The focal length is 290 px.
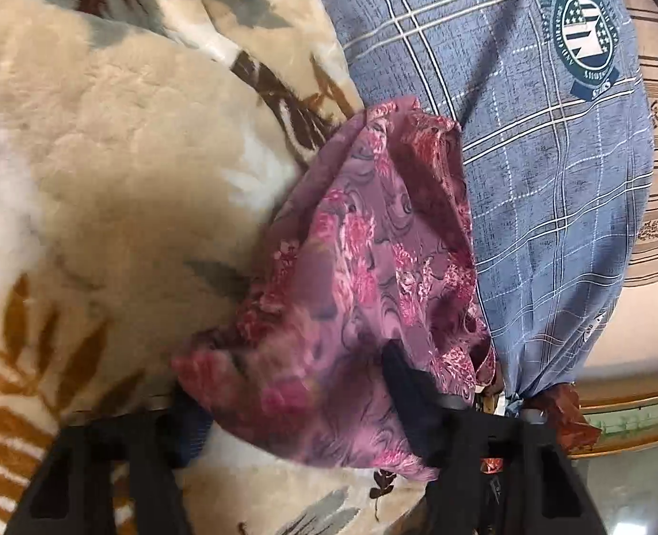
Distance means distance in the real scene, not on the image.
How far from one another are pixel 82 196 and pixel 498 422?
0.148 metres

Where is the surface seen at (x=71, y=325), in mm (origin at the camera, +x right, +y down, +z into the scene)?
(-82, 19, 66)

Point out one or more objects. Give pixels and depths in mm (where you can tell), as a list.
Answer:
- plush cream blanket (96, 185): 74 mm
- round teal emblem (581, 46)

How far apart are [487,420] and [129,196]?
0.451 feet

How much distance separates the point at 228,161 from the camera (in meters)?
0.123

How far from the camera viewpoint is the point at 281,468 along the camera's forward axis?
0.422 feet

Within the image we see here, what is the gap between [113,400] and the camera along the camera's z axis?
0.241ft

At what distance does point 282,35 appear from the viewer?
14.1 cm

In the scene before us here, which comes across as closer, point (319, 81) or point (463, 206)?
point (319, 81)

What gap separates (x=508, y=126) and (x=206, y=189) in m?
0.267

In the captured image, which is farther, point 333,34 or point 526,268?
point 526,268

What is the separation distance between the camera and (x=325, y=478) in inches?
6.16

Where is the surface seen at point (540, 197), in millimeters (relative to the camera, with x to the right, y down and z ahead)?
(244, -79, 266)

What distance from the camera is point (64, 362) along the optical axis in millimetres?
62

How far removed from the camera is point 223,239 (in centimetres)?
12.2

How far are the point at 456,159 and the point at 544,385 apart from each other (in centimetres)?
82.0

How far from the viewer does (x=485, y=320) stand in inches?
15.57

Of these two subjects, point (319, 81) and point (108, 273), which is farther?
point (319, 81)
